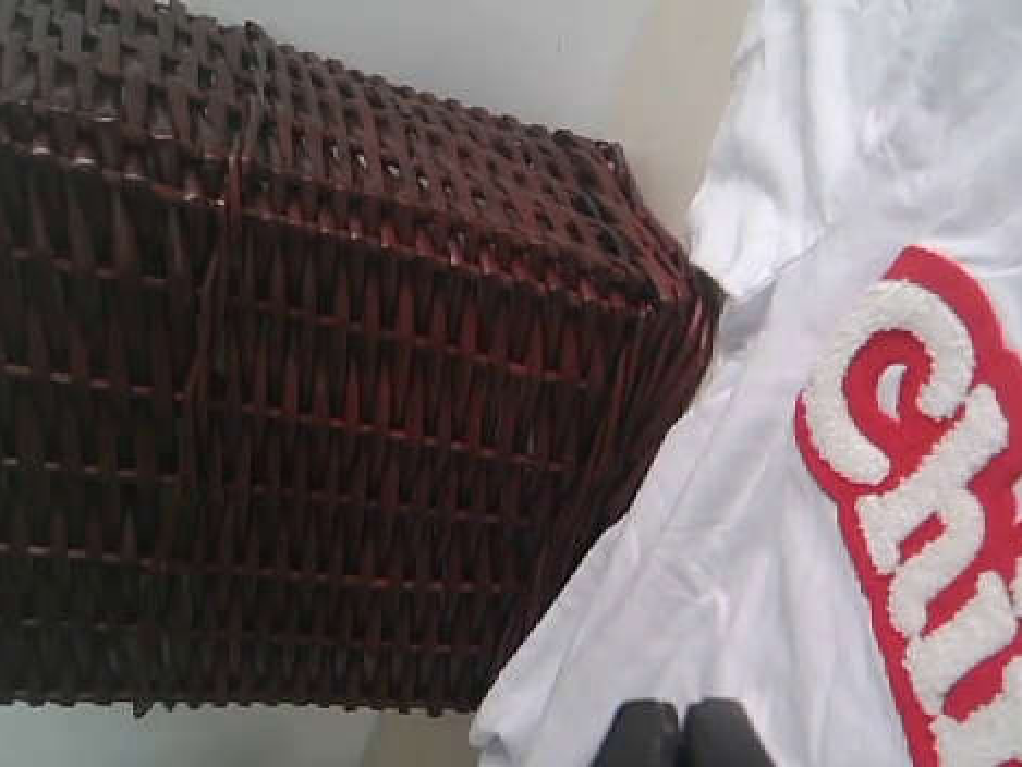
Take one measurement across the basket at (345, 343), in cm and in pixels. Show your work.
Real size ~ 32.4 cm
Edges: (348, 68), (348, 707)
Size in pixels = 707 - 68 = 639 px
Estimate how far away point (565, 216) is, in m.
0.502
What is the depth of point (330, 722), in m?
0.799
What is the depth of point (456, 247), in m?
0.441
